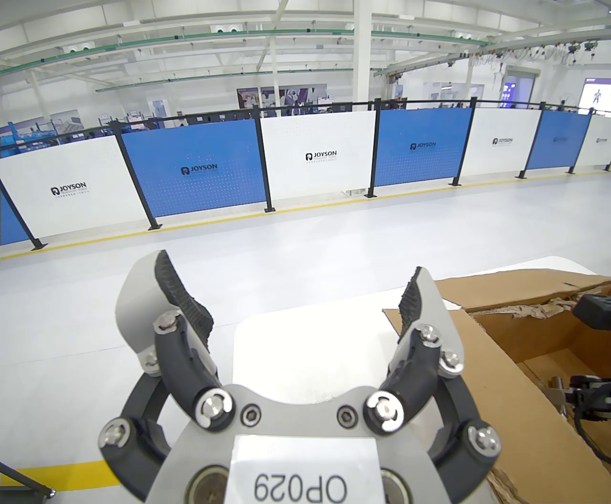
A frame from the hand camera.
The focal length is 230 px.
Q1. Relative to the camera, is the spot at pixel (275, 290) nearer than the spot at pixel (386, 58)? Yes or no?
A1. Yes.

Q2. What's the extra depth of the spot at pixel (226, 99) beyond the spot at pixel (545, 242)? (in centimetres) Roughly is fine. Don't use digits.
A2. Six hundred eight centimetres.

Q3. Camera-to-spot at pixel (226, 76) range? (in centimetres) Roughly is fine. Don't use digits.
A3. Seven hundred fifty-seven centimetres.

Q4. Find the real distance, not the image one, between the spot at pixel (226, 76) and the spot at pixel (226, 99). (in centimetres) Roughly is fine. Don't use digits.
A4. Seventy-one centimetres.

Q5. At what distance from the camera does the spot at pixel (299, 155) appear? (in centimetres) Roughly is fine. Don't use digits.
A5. Two hundred sixty-five centimetres.

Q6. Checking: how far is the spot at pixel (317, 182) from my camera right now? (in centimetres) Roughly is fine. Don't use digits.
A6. Two hundred eighty-four centimetres.

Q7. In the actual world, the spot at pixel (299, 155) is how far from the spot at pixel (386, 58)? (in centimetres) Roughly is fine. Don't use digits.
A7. Eight hundred thirty centimetres.

